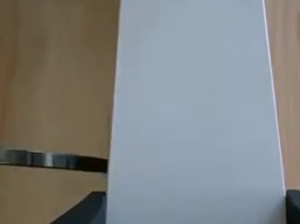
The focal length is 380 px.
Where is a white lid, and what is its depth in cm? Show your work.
Pixel: (192, 134)
Edge pixels: (111, 144), (279, 144)
Size in the image = 279 − 111 = 168 px
True size ≈ 4.9 cm
Depth = focal length × true size / size in the image = 380 × 4.9 / 168 = 11.1 cm
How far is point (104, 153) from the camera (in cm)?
18.3
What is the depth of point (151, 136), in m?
0.113
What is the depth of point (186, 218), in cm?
10.1
